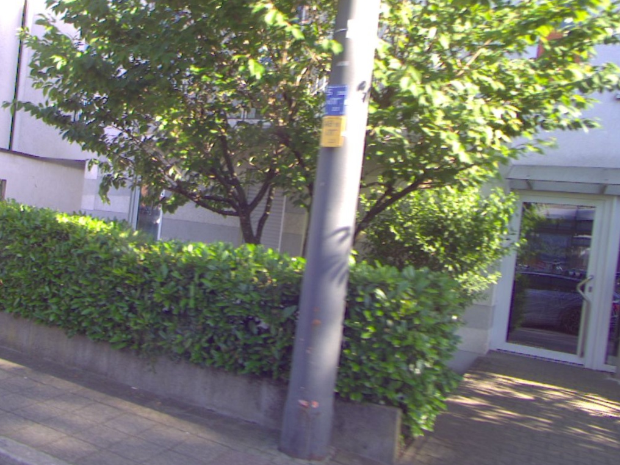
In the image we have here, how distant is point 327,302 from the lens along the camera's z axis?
4037 mm

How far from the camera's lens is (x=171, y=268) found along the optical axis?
15.9 feet

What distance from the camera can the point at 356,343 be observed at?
14.1 ft

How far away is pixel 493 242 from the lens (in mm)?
6498

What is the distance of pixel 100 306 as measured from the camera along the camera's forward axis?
16.5 ft

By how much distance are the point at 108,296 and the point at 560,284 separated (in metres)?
12.4

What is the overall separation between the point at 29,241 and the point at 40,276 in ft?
1.13

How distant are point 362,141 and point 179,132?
85.0 inches

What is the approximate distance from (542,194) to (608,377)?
90.6 inches

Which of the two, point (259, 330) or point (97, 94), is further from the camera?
point (97, 94)

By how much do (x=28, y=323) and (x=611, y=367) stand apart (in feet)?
22.8

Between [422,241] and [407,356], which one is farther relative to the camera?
[422,241]

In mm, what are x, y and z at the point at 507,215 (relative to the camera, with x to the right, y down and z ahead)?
(2082, -169, 6992)

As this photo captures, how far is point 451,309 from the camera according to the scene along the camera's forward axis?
447cm

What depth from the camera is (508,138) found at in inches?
199

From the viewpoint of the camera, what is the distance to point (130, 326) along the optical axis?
4.88 m

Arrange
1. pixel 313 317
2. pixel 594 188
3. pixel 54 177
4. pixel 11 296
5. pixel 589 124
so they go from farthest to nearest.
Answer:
pixel 54 177 → pixel 594 188 → pixel 589 124 → pixel 11 296 → pixel 313 317

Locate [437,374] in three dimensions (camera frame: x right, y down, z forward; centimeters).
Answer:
(84, 93, 427)

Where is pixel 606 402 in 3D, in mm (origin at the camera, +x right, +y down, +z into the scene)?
(2918, 1651, 6625)

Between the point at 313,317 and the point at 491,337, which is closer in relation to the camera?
the point at 313,317

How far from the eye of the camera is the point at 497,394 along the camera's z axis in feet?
20.8

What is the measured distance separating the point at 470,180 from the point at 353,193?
1927 mm

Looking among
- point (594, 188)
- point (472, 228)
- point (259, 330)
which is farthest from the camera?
point (594, 188)
